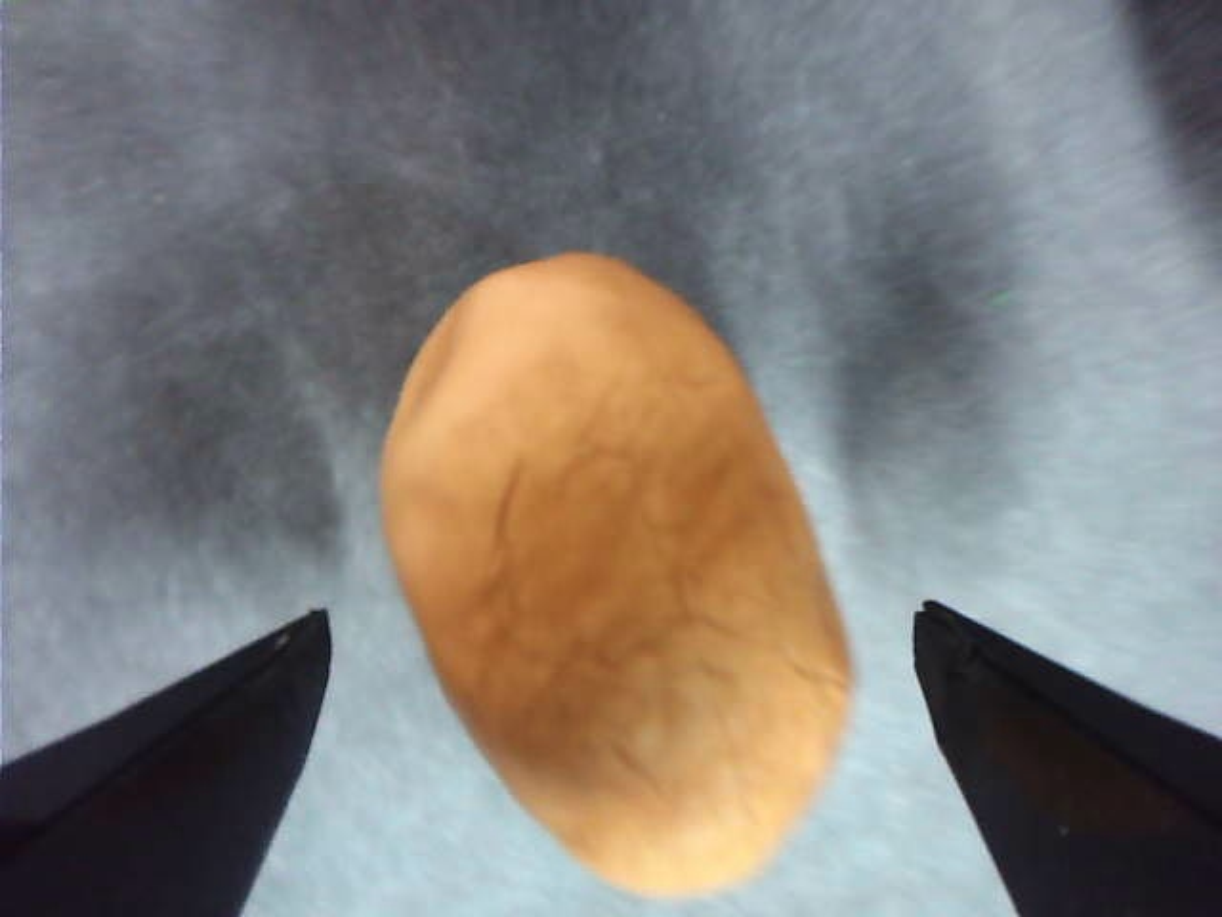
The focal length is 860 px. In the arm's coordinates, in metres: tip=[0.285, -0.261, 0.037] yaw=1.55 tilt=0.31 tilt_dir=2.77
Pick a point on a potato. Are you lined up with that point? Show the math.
Potato: at (615, 575)
Where the gripper would land: (625, 634)
Offset right in the picture ≈ -0.003 m
Offset up in the picture ≈ 0.013 m
Picture right, in the arm's axes = (cos(yaw), sin(yaw)) = (cos(1.55), sin(1.55)) = (0.021, 1.000)
Picture up, in the arm's axes = (-sin(yaw), cos(yaw)) = (-1.000, 0.021)
Move = offset right * picture right + offset up * picture up = -0.003 * (0.021, 1.000) + 0.013 * (-1.000, 0.021) = (-0.013, -0.003) m
Target = tip + move = (0.285, -0.261) + (-0.013, -0.003) = (0.272, -0.264) m
Distance to move = sqrt((-0.013)^2 + (-0.003)^2) = 0.013 m
Lined up (within 0.02 m)? 0.013 < 0.02, so yes
